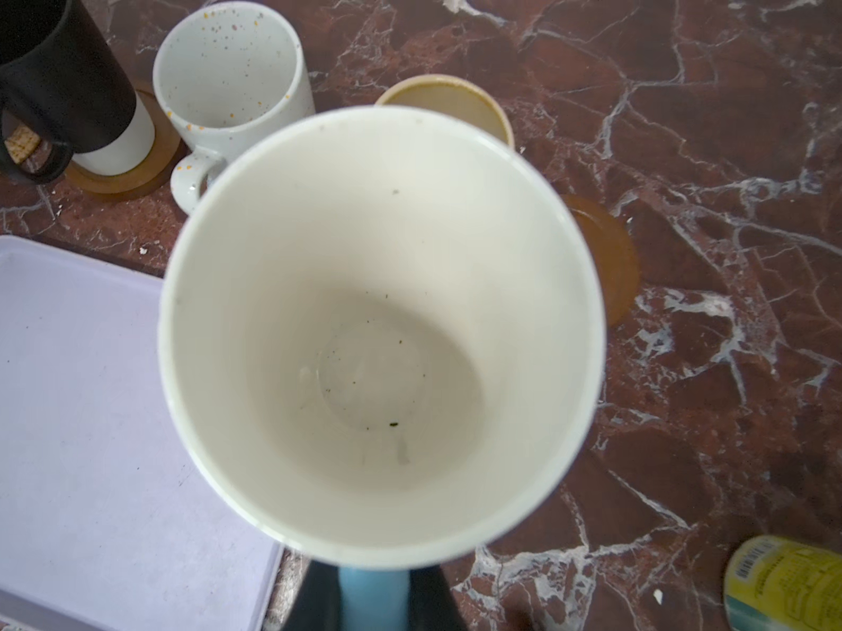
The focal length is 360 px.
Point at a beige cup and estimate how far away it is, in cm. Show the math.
Location: (443, 93)
Endpoints: (395, 84), (508, 120)
Size in the image = √((508 − 395)² + (120 − 84)²) = 119 px
Actual size ≈ 6.9 cm
Depth = focal length × actual size / size in the image = 360 × 6.9 / 119 = 20.9 cm
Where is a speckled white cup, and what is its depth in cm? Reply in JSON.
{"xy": [231, 84], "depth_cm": 26.6}
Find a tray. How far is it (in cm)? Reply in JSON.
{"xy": [48, 510], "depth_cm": 24.7}
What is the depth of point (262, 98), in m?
0.28
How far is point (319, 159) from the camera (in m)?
0.08
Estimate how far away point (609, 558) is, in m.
0.24
